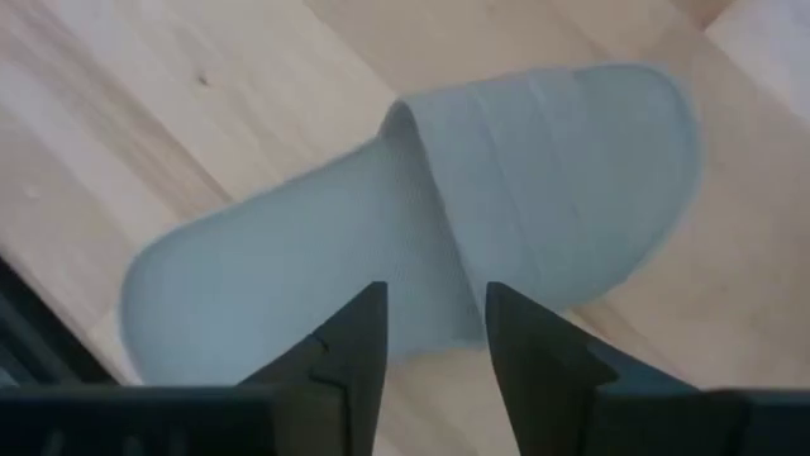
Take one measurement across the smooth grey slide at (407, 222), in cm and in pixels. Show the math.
True size: about 11.1 cm
Opposite edges: (386, 117), (434, 350)
Size in the image = sqrt((434 - 386)^2 + (350 - 117)^2) = 238 px
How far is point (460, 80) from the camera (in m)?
0.217
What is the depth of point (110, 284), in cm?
20.3
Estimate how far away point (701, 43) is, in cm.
22.3
